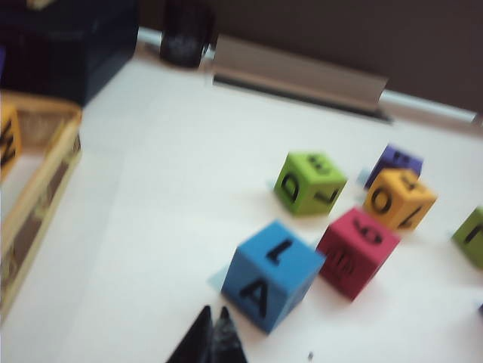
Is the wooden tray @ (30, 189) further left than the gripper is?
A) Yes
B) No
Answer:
A
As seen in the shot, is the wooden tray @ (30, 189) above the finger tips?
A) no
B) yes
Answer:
B
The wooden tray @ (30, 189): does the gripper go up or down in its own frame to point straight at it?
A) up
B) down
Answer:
B
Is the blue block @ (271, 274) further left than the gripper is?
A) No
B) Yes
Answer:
A
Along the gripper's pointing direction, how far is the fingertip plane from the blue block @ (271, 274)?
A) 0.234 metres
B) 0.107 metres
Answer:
B
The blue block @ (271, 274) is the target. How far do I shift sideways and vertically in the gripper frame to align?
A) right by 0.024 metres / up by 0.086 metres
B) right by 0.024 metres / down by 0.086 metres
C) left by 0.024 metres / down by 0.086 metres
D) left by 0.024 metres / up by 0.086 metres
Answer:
B
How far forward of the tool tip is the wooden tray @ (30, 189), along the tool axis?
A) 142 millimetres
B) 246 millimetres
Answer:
A
